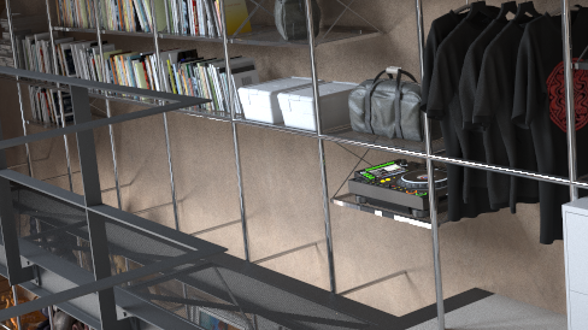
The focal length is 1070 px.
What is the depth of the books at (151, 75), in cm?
511.0
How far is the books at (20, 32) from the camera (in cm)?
645.8
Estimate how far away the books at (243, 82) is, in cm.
455.0
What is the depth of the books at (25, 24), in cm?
646.5
